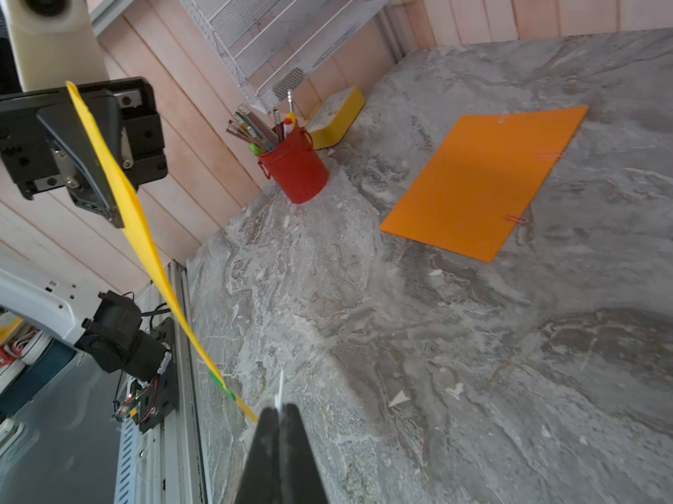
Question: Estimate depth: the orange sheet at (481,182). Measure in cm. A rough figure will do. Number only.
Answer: 43

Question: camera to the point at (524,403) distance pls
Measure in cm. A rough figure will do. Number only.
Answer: 28

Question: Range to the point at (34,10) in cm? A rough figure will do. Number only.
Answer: 14

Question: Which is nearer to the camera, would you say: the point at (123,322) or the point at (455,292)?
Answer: point at (455,292)

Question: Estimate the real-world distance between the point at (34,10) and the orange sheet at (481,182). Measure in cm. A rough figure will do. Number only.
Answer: 43

